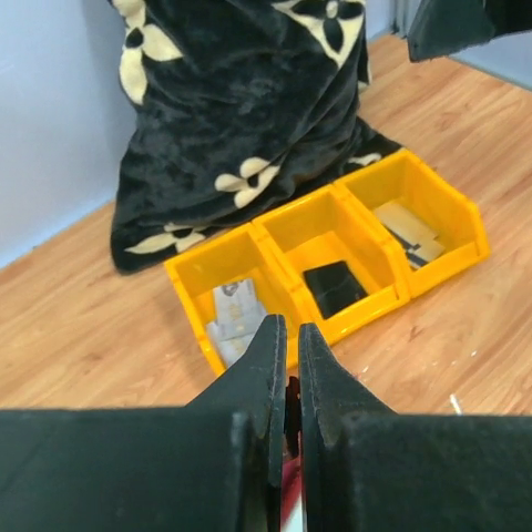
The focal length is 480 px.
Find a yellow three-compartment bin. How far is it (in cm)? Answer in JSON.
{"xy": [324, 229], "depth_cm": 67.1}
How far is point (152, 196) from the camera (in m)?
0.69
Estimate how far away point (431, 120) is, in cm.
80.6
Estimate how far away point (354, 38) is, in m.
0.60
